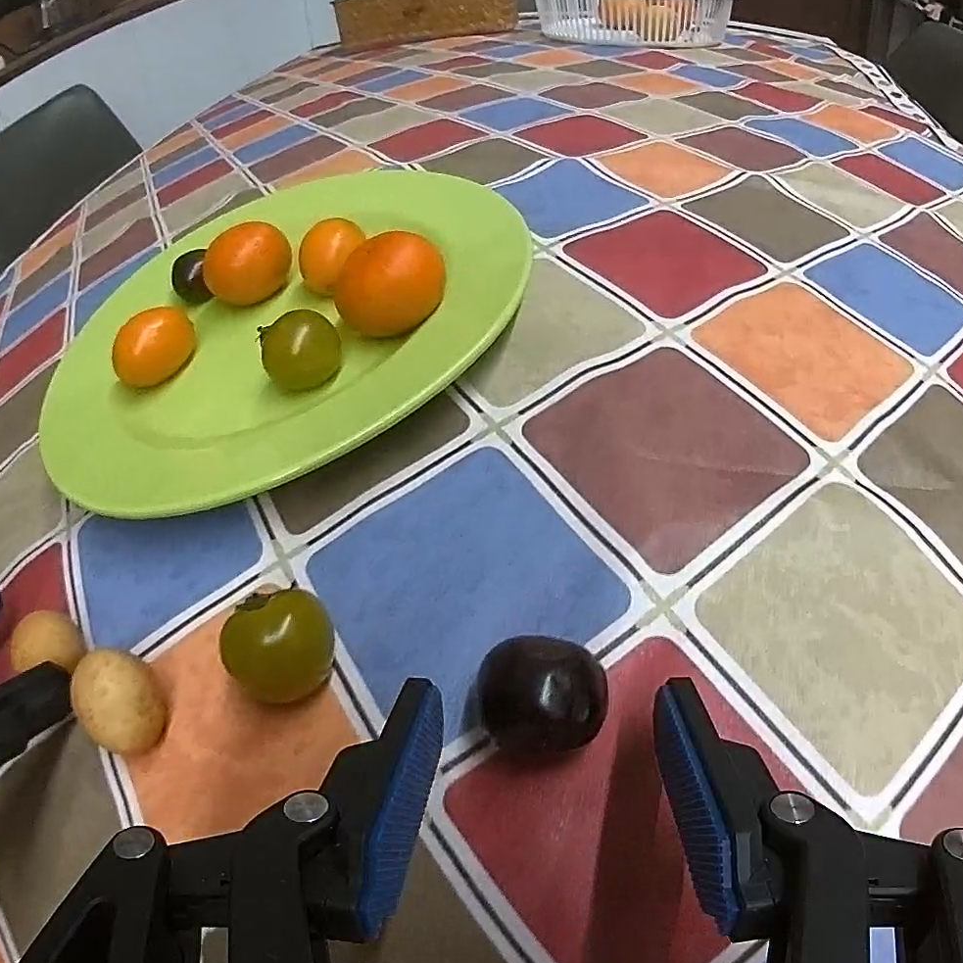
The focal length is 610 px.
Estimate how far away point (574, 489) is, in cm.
17.1
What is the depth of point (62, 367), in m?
0.203
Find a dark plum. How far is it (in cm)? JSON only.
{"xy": [543, 694], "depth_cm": 11.7}
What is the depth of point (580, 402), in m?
0.190
